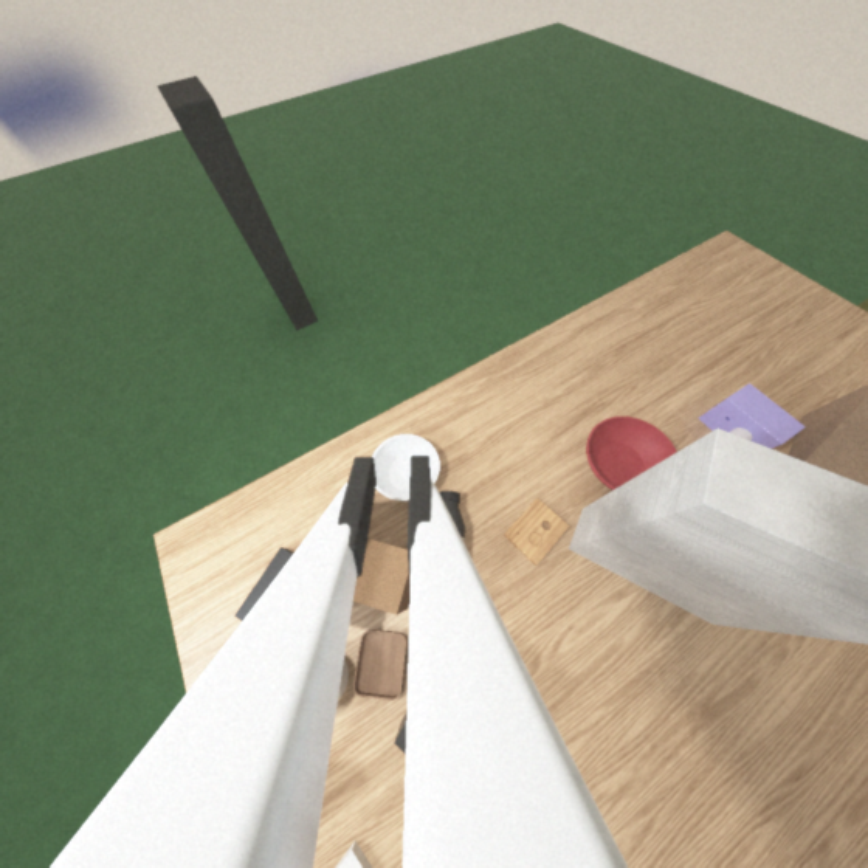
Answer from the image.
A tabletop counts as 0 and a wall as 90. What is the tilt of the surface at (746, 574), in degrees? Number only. 90
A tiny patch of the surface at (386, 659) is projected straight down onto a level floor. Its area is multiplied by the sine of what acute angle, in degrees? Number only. 90
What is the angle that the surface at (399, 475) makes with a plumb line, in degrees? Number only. 89
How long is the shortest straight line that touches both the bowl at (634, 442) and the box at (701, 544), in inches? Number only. 1.1
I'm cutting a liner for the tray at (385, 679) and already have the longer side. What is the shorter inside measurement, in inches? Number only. 2.0
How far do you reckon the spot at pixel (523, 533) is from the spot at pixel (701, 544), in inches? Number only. 8.3
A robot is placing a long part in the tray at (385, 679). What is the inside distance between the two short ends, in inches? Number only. 2.4
